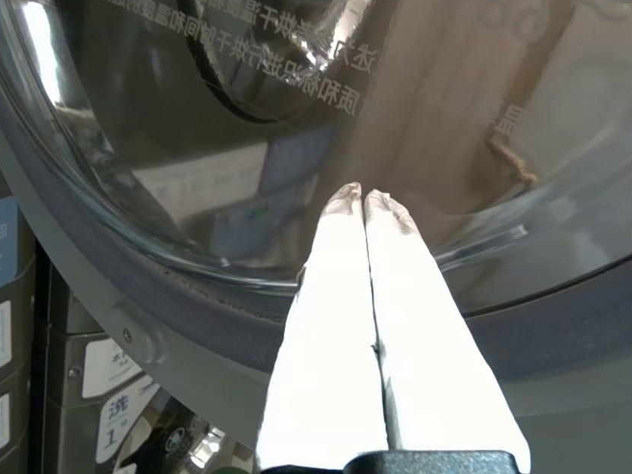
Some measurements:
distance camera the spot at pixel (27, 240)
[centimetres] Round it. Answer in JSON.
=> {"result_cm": 51}
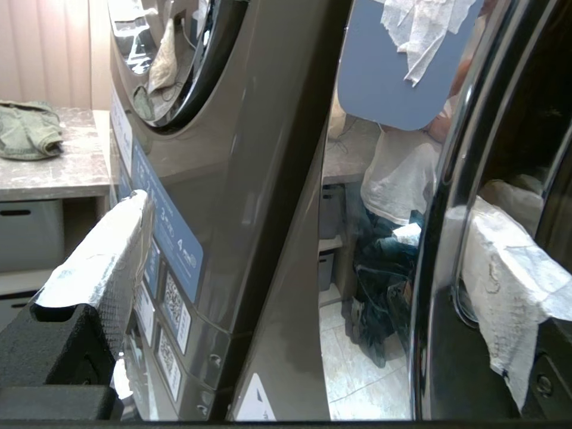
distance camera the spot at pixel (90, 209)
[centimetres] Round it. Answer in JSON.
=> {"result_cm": 132}
